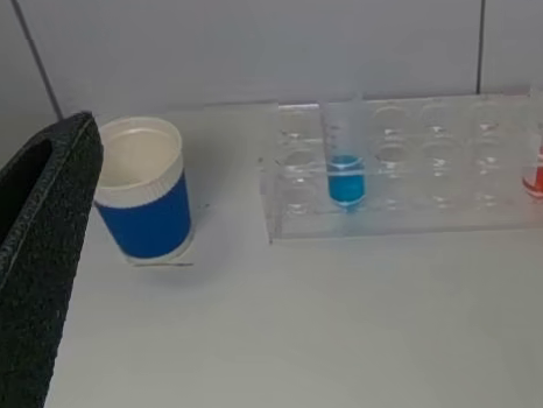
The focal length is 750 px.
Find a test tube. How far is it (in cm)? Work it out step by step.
Location: (339, 110)
Endpoints: (341, 101), (351, 207)
Span in the image = √((351 − 341)² + (207 − 101)²) = 106 px
Actual span ≈ 8.4 cm
Depth = focal length × actual span / span in the image = 750 × 8.4 / 106 = 59.4 cm
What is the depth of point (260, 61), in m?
0.701
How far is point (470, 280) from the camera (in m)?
0.543
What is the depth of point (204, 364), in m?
0.506
